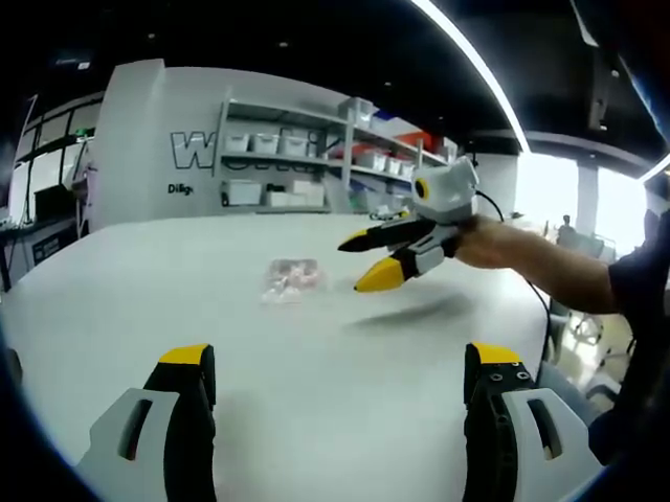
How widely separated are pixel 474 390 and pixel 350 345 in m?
0.140

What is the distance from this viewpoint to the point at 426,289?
1.088 ft

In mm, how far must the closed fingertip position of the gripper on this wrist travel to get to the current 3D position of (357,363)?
66

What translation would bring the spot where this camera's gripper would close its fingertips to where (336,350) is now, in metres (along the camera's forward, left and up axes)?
(0.061, 0.000, -0.040)

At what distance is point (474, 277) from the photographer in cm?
39.7

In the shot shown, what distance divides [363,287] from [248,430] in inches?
6.49

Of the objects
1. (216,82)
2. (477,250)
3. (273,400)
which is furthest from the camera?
(216,82)

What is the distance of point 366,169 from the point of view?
2.905 meters

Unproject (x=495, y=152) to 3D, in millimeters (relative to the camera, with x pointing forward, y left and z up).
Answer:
(3859, -3673, 2332)

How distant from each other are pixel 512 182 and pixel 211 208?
5.787 meters

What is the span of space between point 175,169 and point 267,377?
9.042ft

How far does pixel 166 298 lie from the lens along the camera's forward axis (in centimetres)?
22.0

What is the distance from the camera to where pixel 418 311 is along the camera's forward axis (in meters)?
0.263

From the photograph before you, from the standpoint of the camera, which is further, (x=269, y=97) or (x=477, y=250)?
(x=269, y=97)

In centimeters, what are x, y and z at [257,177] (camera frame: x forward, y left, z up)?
(255.3, 104.5, 93.5)

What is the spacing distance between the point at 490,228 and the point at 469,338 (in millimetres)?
139

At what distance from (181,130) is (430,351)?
2.969m

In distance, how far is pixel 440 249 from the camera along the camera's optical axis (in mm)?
220

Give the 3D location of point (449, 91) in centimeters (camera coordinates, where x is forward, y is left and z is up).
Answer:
(258.6, -180.5, 262.3)

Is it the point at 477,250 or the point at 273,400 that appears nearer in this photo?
the point at 273,400

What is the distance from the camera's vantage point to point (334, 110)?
2900 millimetres

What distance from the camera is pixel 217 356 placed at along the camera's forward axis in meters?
0.153

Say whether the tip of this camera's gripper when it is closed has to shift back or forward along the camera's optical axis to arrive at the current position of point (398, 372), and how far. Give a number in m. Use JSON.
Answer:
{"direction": "forward", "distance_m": 0.034}

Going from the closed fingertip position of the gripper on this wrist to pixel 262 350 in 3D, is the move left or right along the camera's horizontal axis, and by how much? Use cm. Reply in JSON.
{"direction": "left", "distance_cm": 6.6}

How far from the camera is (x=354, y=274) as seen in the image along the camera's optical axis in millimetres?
381

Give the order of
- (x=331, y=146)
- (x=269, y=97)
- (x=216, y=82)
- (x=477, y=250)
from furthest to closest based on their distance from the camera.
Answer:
1. (x=331, y=146)
2. (x=269, y=97)
3. (x=216, y=82)
4. (x=477, y=250)
